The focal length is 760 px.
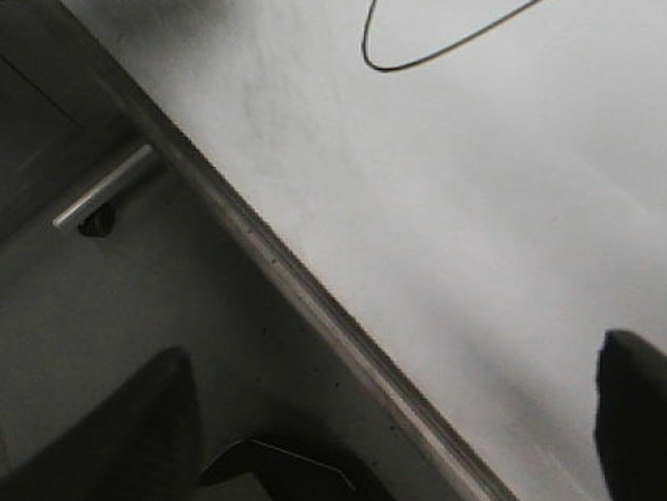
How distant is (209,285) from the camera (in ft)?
4.406

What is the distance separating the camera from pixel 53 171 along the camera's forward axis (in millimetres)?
1406

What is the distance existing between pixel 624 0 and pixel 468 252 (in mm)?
99

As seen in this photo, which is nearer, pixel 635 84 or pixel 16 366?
pixel 635 84

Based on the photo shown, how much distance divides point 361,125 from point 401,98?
0.024 meters

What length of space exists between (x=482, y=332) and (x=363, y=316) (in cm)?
5.8

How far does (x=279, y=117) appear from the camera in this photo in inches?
12.30

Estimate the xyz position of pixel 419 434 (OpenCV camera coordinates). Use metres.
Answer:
(0.033, 0.069, 0.293)

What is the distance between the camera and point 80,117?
135.6 cm

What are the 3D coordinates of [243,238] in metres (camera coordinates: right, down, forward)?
(-0.041, -0.005, 0.349)

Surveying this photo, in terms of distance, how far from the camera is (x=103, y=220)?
1445 mm

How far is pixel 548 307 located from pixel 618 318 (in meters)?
0.024

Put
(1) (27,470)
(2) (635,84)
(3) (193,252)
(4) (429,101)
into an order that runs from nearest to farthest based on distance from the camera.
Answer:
1. (1) (27,470)
2. (2) (635,84)
3. (4) (429,101)
4. (3) (193,252)

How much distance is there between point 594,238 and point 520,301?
3.9cm

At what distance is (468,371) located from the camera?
0.279 meters

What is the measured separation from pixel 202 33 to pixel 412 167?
129 millimetres

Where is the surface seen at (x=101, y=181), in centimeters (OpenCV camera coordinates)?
(-41.8, -12.7, 141.9)

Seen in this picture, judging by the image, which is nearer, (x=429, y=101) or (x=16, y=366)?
(x=429, y=101)

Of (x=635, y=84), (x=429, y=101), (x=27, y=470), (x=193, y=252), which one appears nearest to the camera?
(x=27, y=470)

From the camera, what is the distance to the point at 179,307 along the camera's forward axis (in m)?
1.350

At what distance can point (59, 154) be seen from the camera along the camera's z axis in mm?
1386

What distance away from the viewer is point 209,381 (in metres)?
1.285

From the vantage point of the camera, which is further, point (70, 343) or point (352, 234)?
point (70, 343)
